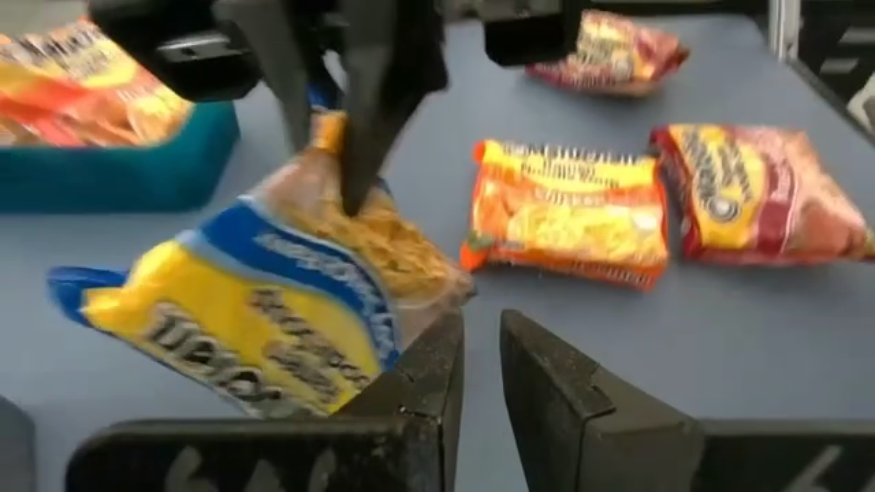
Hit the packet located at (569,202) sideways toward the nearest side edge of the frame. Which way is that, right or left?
right

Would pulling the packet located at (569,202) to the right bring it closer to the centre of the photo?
no

